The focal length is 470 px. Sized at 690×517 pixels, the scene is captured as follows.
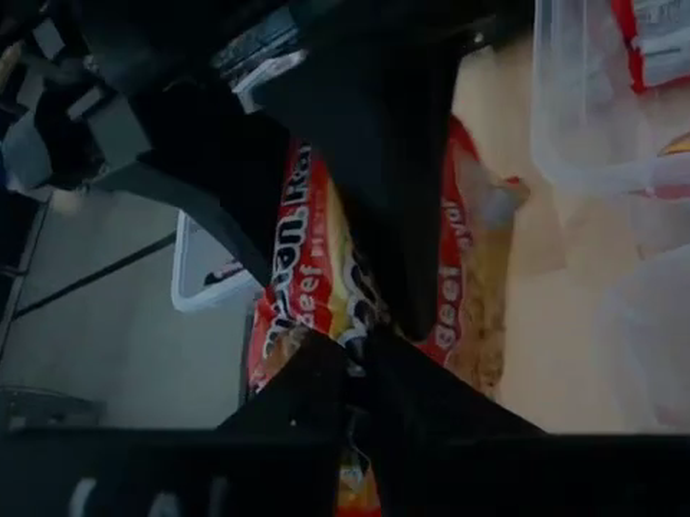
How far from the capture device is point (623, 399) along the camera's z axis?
0.32m

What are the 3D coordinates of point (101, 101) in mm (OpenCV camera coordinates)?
(-63, -41, 116)

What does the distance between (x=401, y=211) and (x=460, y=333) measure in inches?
1.64

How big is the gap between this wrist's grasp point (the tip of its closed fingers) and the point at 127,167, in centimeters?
7.3

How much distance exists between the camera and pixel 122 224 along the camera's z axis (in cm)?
330.0

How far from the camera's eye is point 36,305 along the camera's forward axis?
396.5 cm

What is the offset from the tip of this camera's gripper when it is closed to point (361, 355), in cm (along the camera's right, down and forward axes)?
(0.0, -0.1, -1.6)

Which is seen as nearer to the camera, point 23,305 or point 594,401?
point 594,401

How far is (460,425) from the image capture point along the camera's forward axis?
6.1 centimetres

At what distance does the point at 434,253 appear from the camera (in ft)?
0.37

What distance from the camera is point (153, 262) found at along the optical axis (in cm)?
277.8

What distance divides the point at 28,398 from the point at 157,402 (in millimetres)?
801

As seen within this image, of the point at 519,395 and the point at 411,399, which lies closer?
the point at 411,399

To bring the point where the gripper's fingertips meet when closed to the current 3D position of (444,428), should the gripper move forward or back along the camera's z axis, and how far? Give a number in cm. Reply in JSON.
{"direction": "back", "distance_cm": 4.9}

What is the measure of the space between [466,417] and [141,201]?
349.1cm

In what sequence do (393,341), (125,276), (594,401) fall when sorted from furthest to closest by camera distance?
(125,276) → (594,401) → (393,341)

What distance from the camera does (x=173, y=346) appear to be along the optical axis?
230.9cm

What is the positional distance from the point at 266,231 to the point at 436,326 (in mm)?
52

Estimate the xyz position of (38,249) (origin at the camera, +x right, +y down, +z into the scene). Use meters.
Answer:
(-3.152, -0.096, 4.555)

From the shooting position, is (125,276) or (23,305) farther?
(23,305)

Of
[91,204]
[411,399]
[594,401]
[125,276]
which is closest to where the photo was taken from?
[411,399]

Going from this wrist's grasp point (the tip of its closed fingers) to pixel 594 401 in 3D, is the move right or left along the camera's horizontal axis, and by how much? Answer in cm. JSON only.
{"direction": "right", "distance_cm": 17.0}

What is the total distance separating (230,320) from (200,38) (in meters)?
2.07

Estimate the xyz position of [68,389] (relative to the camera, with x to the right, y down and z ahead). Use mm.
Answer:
(-1834, 872, 2945)

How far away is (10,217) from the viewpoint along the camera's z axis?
13.771ft

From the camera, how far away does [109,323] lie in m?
2.87

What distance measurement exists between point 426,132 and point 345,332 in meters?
0.05
